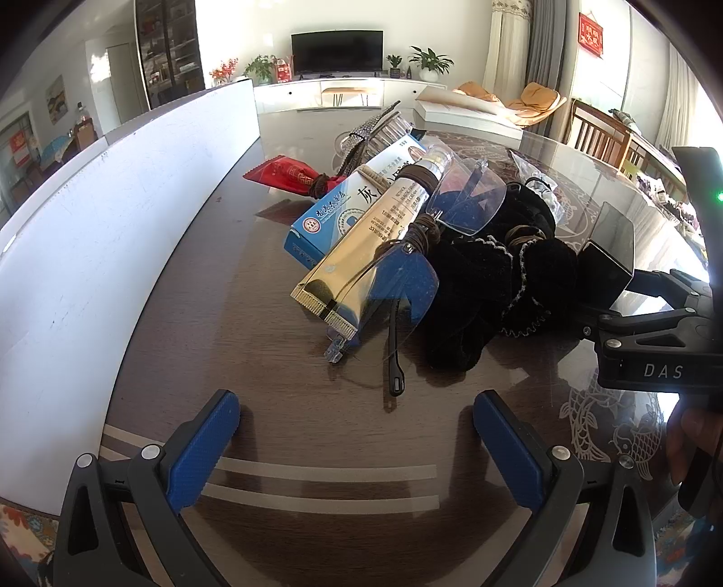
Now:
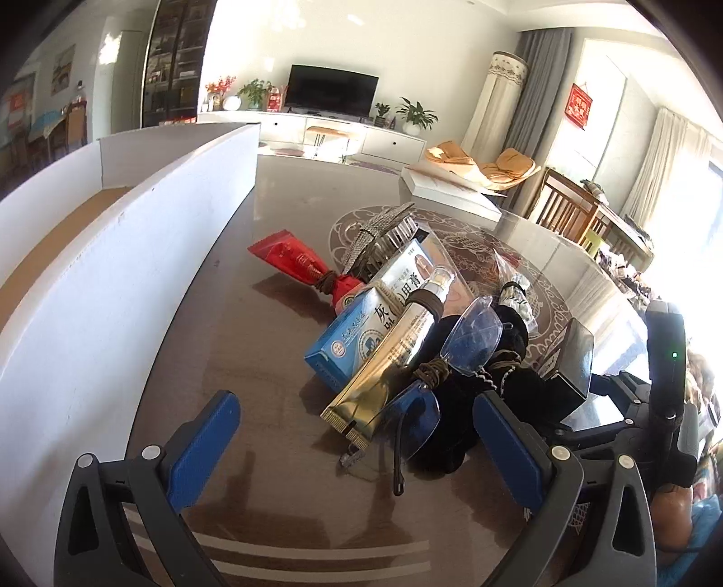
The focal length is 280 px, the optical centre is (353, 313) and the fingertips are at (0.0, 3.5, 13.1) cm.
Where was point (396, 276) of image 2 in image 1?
[385, 163]
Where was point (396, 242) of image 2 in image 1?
[389, 140]
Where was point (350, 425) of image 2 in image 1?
[329, 306]
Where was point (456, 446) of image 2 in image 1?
[465, 328]
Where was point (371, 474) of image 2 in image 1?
[374, 381]
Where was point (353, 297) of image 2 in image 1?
[336, 186]
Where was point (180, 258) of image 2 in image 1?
[177, 196]
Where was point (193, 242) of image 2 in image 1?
[191, 183]
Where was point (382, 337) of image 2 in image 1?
[365, 213]
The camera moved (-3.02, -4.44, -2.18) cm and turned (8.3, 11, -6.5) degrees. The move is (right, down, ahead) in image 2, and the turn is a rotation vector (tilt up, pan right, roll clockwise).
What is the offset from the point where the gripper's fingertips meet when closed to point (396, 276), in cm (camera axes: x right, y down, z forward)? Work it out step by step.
In image 1: (385, 163)
Lens distortion: too large to triangulate
Depth ≈ 19.8 cm
Right of the camera = (x − centre x) × depth / focal length = (396 − 353) × 19.8 / 280 = 3.0 cm
Down from the camera = (y − centre y) × depth / focal length = (276 − 313) × 19.8 / 280 = -2.6 cm
From the fingertips = (right, down, depth) − fingertips = (3.0, -2.6, 19.8) − (0.0, 3.5, 13.1) = (3.0, -6.1, 6.7) cm
Between the fingers? no
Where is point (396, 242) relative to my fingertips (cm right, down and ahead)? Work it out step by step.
In image 1: (389, 140)
Lens distortion: too large to triangulate
Depth ≈ 22.6 cm
Right of the camera ≈ 3.6 cm
Down from the camera ≈ -5.9 cm
From the fingertips = (right, down, depth) − fingertips = (3.6, -5.9, 22.6) − (0.0, 3.5, 13.1) = (3.6, -9.4, 9.5) cm
Between the fingers? no
